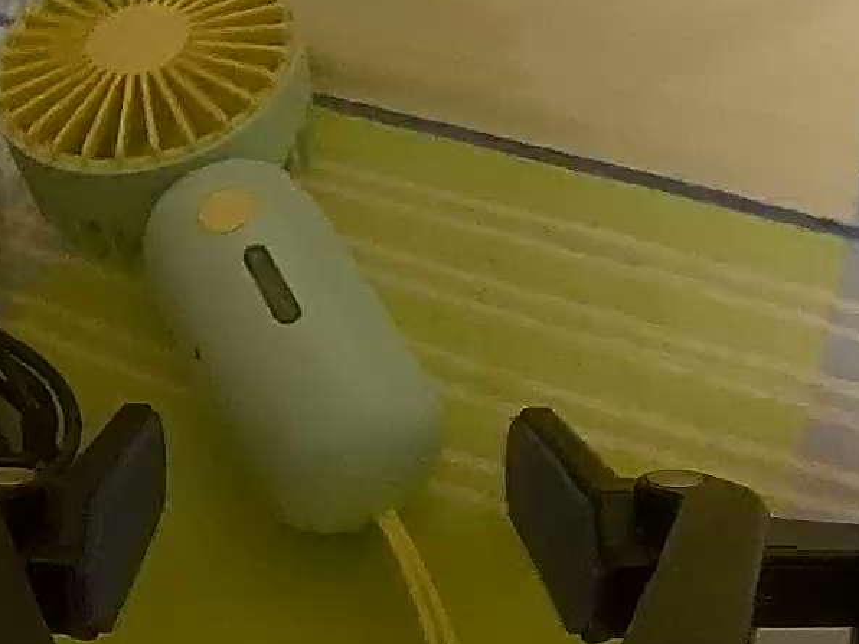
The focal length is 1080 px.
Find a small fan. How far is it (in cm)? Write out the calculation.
Location: (156, 69)
Endpoints: (17, 163), (287, 11)
Size in the image = √((287 − 17)² + (163 − 11)²) = 310 px
Physical size ≈ 6.1 cm
Distance from the camera = focal length × physical size ÷ size in the image = 1080 × 6.1 ÷ 310 = 21.3 cm
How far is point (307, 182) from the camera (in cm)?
22.4
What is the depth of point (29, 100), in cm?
20.6
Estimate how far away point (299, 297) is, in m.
0.17
